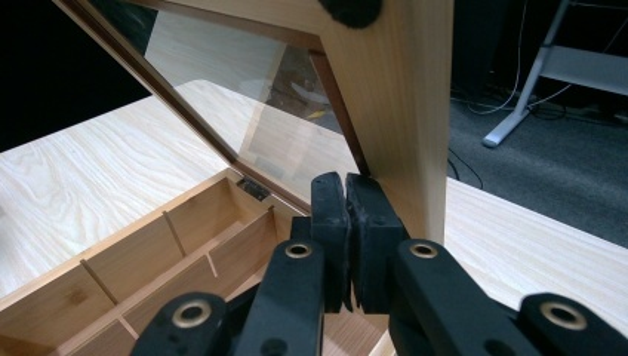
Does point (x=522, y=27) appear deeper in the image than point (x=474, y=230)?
Yes.
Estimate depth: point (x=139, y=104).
Its depth is about 62.5 cm.
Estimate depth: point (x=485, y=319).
Its depth is about 5.2 cm.
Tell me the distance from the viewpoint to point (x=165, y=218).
Roughly 29.1 cm from the viewpoint.
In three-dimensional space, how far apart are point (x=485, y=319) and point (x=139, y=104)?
approx 70.0 cm
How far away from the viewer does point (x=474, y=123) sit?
Around 186.3 cm.
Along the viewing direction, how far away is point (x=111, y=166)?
About 46.9 cm.
